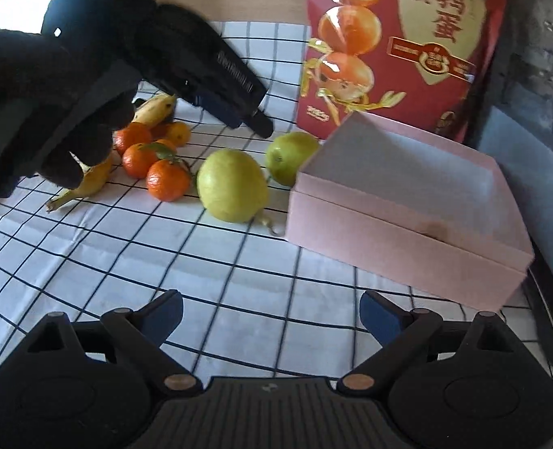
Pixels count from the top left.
**Which of the spot at x=328, y=99 or the red printed pouch located at x=400, y=38 is the shorter distance from the camera?
(A) the red printed pouch located at x=400, y=38
(B) the spot at x=328, y=99**
(A) the red printed pouch located at x=400, y=38

**whats closer to the camera the spot at x=420, y=118 or the tabletop located at x=112, y=241
(A) the tabletop located at x=112, y=241
(B) the spot at x=420, y=118**
(A) the tabletop located at x=112, y=241

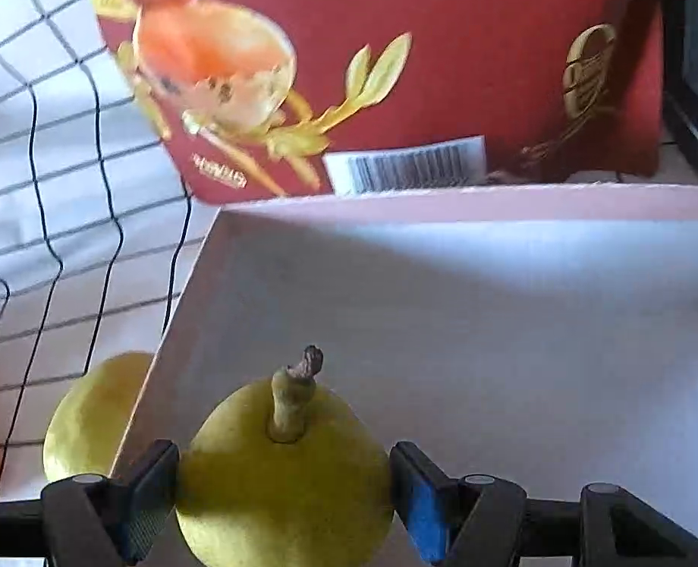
**Which of the spot at x=567, y=413 or the spot at x=199, y=484 is the shorter distance from the camera?
(A) the spot at x=567, y=413
(B) the spot at x=199, y=484**
(B) the spot at x=199, y=484

**whats closer to the camera the spot at x=30, y=148 or the spot at x=456, y=262
(A) the spot at x=30, y=148
(B) the spot at x=456, y=262**
(B) the spot at x=456, y=262

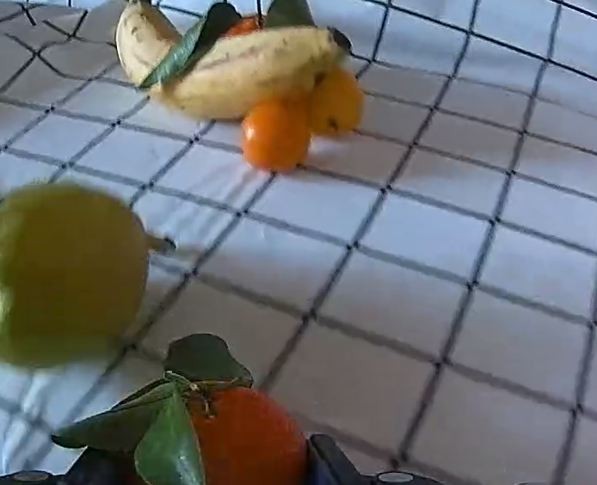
**Which of the leafy mandarin located at x=217, y=474 or the spot at x=175, y=46 is the shorter distance from the camera?
(A) the leafy mandarin located at x=217, y=474
(B) the spot at x=175, y=46**
(A) the leafy mandarin located at x=217, y=474

**whats closer to the camera the spot at x=488, y=287 or the spot at x=29, y=273
(A) the spot at x=29, y=273
(B) the spot at x=488, y=287**
(A) the spot at x=29, y=273

